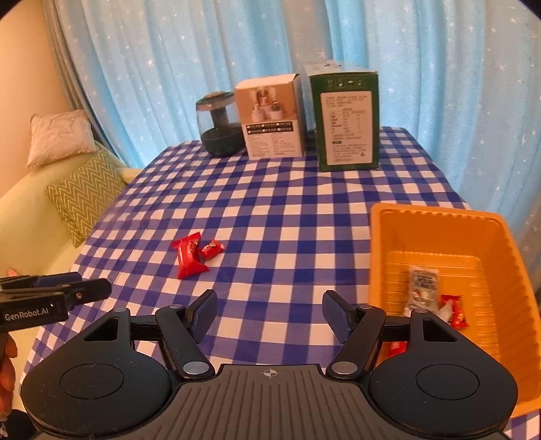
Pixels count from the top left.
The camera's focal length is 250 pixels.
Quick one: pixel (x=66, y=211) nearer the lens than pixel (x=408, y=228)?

no

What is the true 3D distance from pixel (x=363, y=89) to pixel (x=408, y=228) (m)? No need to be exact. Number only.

0.26

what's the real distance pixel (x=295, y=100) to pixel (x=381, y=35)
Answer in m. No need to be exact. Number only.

0.35

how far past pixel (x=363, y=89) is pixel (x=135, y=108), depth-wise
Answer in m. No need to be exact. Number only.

0.68

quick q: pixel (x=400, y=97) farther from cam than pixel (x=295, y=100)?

yes

